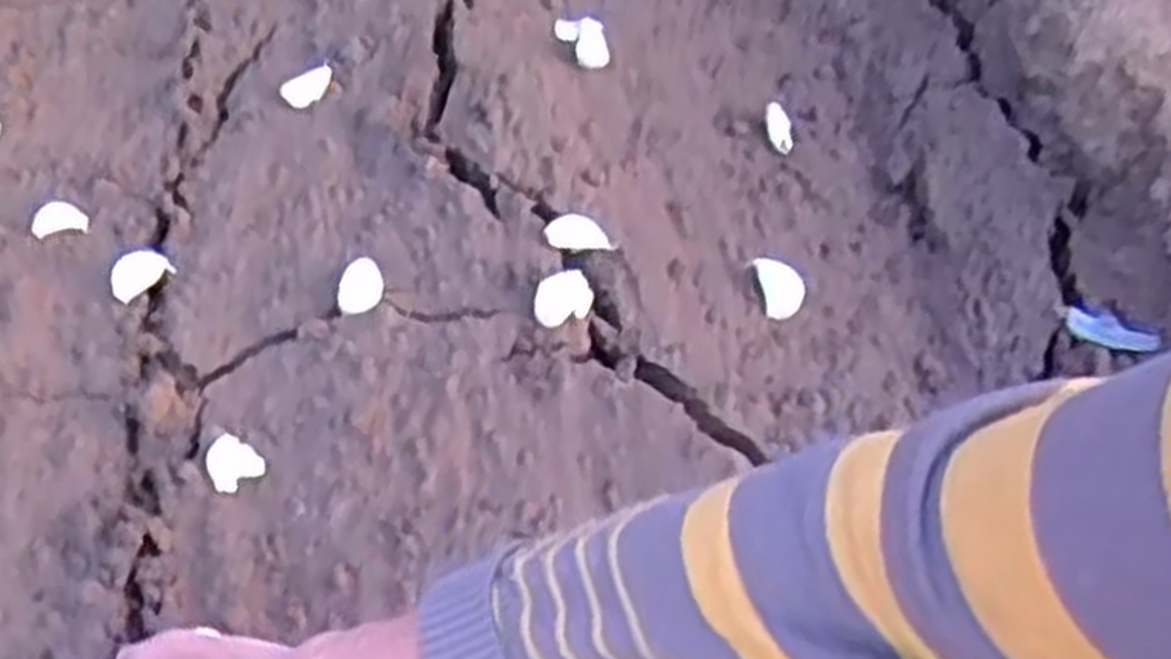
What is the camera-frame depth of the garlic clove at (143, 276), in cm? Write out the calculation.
Edges: (112, 293), (167, 258)
True size parallel to the image plane ≈ 3.7 cm
Apparent size = √((167 - 112)² + (293 - 258)²) = 65 px
Focal length ≈ 1230 px
Depth = focal length · true size / apparent size = 1230 · 3.7 / 65 = 70.0 cm
